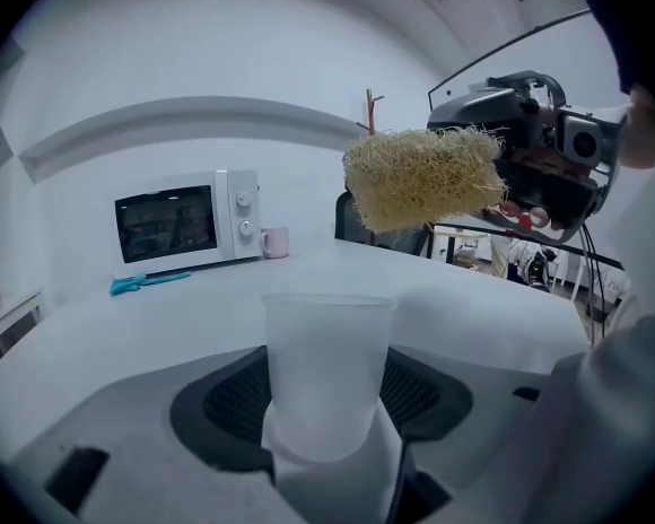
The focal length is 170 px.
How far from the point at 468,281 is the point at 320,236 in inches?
32.10

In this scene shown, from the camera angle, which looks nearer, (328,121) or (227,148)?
(227,148)

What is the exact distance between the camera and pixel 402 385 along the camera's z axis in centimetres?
6.2

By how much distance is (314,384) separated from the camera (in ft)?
0.210

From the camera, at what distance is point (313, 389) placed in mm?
64

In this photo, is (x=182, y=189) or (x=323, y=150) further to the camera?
(x=323, y=150)

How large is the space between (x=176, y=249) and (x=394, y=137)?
0.498 metres

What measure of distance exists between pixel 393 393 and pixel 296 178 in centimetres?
100.8

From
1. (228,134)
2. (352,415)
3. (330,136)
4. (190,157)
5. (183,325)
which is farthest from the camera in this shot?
(330,136)

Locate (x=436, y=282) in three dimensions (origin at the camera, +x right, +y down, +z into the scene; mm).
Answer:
(205, 39, 288)

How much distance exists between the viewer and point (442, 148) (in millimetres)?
62

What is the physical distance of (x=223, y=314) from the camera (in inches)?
7.98

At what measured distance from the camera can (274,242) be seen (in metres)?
0.481

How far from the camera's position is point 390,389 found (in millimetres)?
70

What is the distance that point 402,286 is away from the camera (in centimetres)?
28.3

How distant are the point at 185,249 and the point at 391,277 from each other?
49.2cm

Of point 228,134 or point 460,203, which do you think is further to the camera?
point 228,134

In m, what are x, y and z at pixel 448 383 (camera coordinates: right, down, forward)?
(0.044, 0.044, 0.046)

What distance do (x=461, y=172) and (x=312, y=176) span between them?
1003 millimetres

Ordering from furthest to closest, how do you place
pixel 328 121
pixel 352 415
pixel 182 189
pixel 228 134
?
pixel 328 121 → pixel 228 134 → pixel 182 189 → pixel 352 415

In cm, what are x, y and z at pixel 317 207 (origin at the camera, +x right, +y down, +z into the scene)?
(-5.7, -33.0, 99.4)

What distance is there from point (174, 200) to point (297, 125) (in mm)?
845

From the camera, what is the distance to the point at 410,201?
0.075 metres
